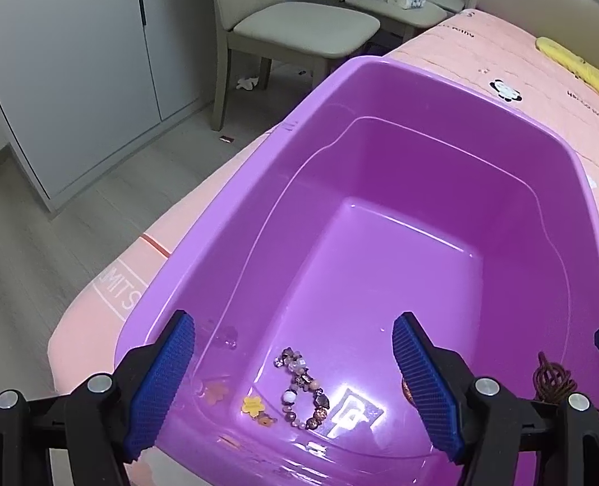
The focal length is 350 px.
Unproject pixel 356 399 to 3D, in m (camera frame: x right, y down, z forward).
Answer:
(0.052, 0.144, 0.289)

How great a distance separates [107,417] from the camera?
64 millimetres

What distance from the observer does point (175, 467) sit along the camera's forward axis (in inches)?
9.51

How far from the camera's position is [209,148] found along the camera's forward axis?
3.881 feet

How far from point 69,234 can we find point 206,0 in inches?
36.14

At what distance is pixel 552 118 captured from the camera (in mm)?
665

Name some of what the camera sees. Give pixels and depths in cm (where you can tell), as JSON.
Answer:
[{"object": "chair", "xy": [283, 15], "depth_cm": 90.2}, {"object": "beaded bracelet", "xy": [303, 388]}, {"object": "purple tub", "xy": [406, 88], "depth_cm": 30.7}, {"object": "wardrobe", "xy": [59, 21], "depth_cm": 60.1}, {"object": "yellow flower charm", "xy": [253, 405], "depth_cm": 27.8}]

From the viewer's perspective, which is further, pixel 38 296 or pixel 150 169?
pixel 150 169

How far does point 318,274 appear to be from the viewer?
0.36 metres

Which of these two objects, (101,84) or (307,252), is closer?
(307,252)

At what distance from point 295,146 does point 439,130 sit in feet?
0.62

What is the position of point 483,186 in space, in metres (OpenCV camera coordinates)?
(0.204, -0.061, 0.338)

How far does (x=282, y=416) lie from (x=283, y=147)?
0.22 meters

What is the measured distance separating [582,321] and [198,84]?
134.9 cm

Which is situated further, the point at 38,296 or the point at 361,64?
the point at 38,296

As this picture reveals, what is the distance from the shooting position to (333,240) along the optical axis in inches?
15.30

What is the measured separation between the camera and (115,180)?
1061 millimetres

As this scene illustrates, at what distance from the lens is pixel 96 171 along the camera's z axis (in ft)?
3.41
